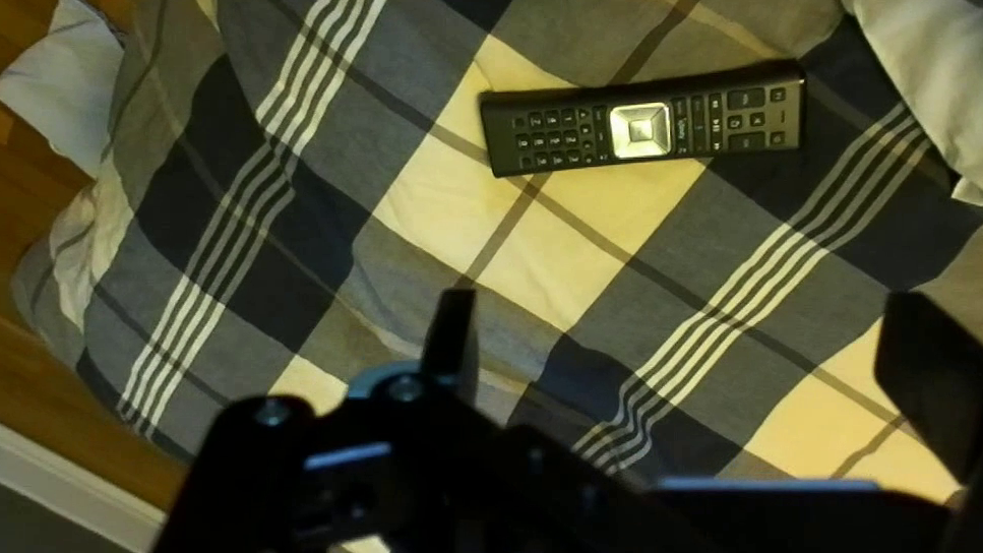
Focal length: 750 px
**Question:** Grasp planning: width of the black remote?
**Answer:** Approximately 0.048 m.

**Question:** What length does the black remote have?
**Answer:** Approximately 0.188 m.

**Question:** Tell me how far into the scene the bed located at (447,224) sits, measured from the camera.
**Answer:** Approximately 0.497 m.

